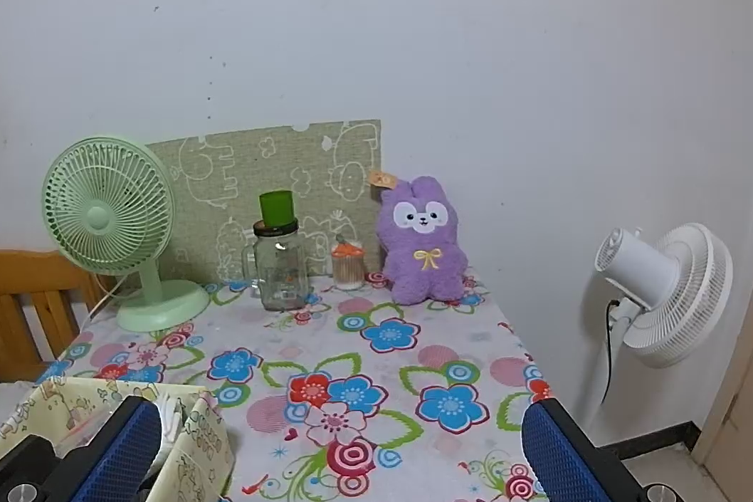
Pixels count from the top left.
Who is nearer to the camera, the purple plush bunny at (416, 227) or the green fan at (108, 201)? The green fan.
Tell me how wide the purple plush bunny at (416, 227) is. Approximately 121 mm.
